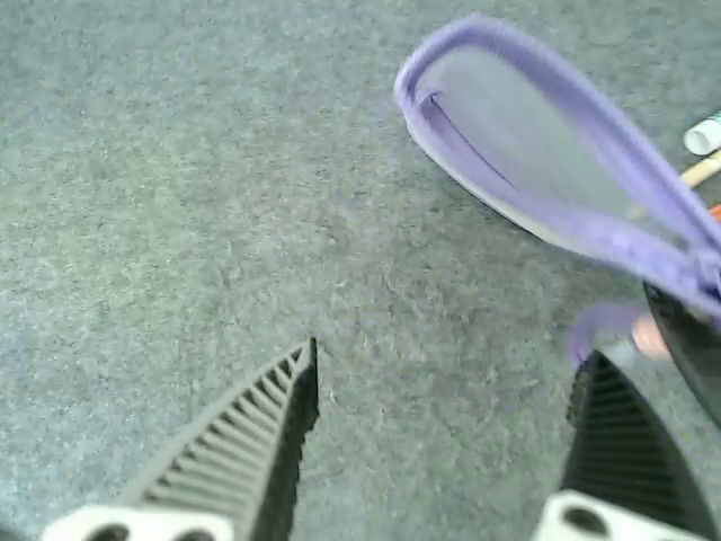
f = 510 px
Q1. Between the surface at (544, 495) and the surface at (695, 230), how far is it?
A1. 21.6 centimeters

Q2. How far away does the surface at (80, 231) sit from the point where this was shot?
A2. 34.2 centimeters

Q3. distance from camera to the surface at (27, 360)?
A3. 32.0 centimeters

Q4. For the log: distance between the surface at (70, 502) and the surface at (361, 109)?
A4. 31.0 centimeters

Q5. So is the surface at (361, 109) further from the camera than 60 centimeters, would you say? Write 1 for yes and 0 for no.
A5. 0

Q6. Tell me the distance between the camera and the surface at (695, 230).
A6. 13.8 centimeters

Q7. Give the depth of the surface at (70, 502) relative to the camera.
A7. 29.9 centimeters

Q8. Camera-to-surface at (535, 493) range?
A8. 30.0 centimeters

